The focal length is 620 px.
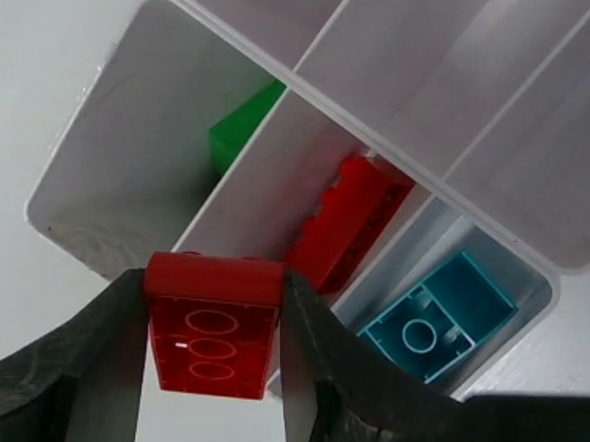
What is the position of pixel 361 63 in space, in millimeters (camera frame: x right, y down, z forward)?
(22, -53, 210)

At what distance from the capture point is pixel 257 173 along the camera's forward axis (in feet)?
0.693

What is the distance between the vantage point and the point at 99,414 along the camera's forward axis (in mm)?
95

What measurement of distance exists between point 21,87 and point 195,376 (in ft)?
0.965

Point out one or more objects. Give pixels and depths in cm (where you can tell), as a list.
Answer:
- green brick (244, 125)
- red brick (214, 324): 14.6 cm
- cyan brick (444, 313): 24.1 cm
- translucent tray (85, 136): 20.3 cm

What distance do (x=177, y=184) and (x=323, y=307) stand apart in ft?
0.540

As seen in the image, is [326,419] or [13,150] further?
[13,150]

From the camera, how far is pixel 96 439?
93 mm

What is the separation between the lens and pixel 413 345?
0.247 m

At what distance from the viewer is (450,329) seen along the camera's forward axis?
0.789 ft

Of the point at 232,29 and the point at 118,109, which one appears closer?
the point at 232,29

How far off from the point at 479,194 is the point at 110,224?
5.36 inches

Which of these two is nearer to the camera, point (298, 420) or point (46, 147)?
point (298, 420)

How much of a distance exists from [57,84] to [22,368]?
0.328m

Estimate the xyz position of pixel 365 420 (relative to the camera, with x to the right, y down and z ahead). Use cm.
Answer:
(0.7, 2.1, 6.5)

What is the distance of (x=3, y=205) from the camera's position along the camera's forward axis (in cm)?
40.2

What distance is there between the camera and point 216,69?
0.763 feet

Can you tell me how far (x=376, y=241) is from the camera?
0.281 m
